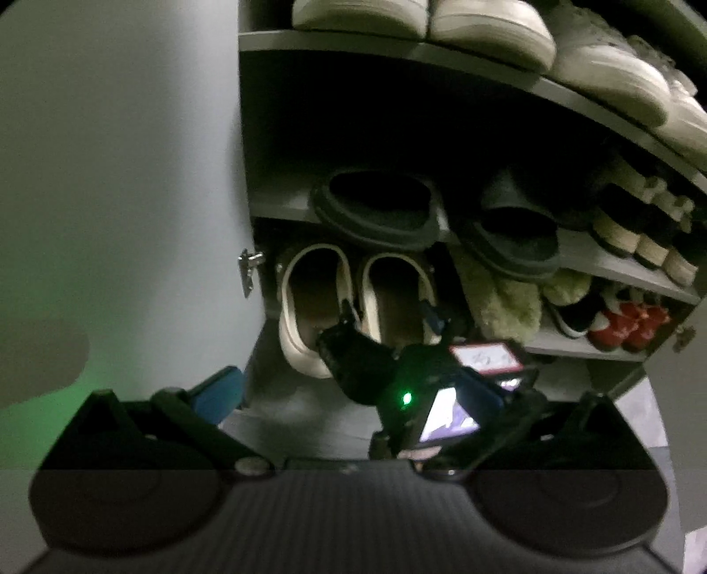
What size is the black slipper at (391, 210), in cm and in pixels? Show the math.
Physical size ≈ 12.2 cm
Edges: (312, 205), (436, 213)
Size in the image = √((436 - 312)² + (213 - 205)²) = 124 px
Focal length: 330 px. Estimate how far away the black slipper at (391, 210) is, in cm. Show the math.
Depth = focal length · physical size / size in the image = 330 · 12.2 / 124 = 32.5 cm
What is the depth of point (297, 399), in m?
0.565
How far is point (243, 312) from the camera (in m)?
0.385
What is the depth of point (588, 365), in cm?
66.0
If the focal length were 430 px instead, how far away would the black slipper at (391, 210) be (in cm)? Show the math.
Depth = focal length · physical size / size in the image = 430 · 12.2 / 124 = 42.3 cm
